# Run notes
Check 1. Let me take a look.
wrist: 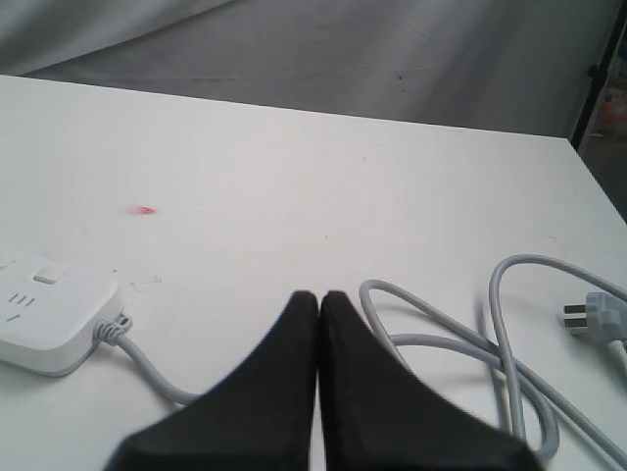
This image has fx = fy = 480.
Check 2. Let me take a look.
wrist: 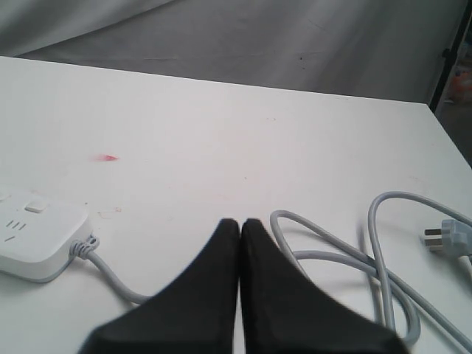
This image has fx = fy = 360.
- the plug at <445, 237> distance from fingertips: 31 cm
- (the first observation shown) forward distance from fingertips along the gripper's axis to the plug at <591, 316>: 20 cm
